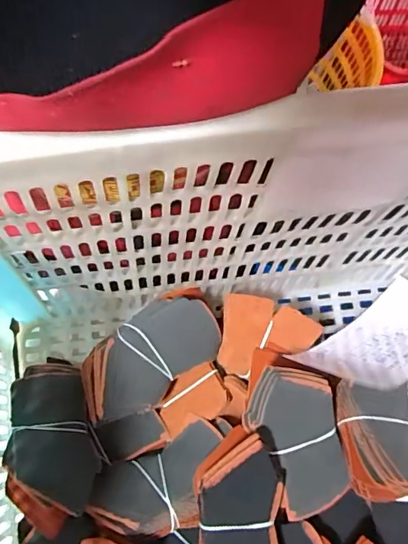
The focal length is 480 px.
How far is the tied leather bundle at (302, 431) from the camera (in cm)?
45.1
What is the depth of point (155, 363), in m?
0.448
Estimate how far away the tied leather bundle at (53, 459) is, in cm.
45.2
